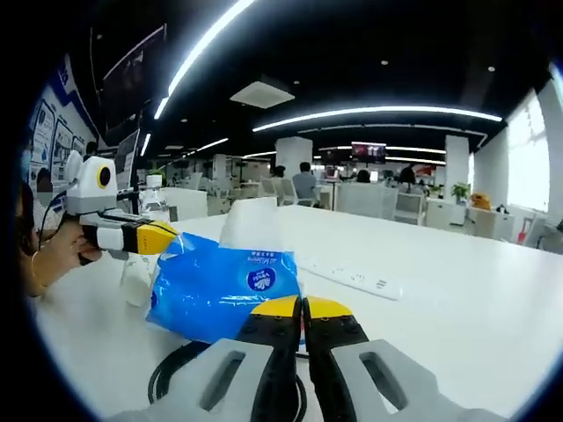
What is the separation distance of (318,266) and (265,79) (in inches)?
127.25

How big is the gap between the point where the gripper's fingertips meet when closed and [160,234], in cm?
15.6

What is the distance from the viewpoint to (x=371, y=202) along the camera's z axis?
4.871 feet

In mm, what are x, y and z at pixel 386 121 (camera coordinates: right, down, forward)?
(2364, -2517, 4246)

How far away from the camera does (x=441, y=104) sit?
263.2 centimetres

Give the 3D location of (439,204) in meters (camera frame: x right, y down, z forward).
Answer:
(2.194, -0.155, 2.341)

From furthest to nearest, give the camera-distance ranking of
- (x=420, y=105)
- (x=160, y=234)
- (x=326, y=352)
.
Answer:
(x=420, y=105) → (x=160, y=234) → (x=326, y=352)

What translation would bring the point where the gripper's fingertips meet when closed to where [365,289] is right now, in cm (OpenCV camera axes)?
(9.9, 7.1, 15.3)

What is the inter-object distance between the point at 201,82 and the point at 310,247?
368.5cm

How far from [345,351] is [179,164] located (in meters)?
6.081

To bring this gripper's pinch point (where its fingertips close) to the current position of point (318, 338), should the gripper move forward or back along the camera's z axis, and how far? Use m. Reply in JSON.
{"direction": "back", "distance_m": 0.062}

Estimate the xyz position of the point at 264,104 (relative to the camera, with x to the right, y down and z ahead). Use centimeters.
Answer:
(-73.6, -229.9, 337.0)

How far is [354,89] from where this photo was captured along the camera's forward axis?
9.855ft

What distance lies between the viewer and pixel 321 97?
3471 mm

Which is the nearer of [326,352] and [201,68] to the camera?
[326,352]

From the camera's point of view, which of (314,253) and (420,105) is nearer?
(314,253)

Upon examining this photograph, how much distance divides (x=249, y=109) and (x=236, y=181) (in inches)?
78.21

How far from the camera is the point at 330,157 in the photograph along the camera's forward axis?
426.7 centimetres

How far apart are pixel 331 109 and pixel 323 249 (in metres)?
4.377

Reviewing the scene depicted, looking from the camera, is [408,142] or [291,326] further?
[408,142]

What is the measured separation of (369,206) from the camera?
59.24 inches

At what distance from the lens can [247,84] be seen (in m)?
2.563

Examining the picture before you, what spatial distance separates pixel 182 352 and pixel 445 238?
0.789 m

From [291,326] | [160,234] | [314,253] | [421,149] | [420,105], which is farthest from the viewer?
[421,149]

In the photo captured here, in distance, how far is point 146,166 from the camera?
162.03 inches

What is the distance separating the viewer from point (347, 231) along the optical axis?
0.627 metres

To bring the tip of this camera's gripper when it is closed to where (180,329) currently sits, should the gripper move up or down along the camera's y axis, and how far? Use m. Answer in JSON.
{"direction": "down", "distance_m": 0.035}
